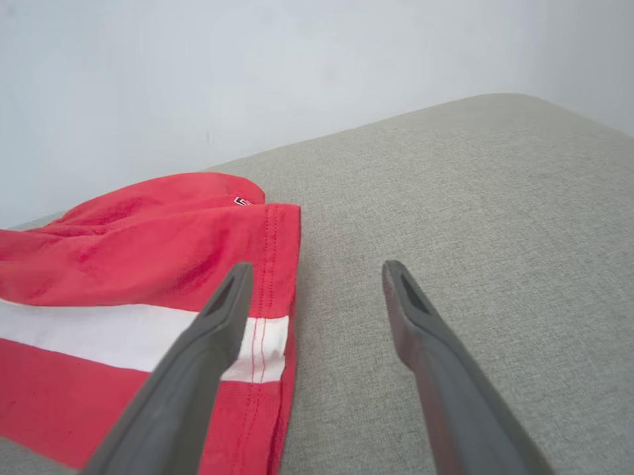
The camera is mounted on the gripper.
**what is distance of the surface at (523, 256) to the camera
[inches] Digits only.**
7.6

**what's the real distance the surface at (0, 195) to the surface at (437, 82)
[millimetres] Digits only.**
826

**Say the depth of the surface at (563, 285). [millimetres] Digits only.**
172

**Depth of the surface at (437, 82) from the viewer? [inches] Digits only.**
22.3

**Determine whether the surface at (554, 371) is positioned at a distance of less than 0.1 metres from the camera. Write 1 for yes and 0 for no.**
0

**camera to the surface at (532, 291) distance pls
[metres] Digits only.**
0.174

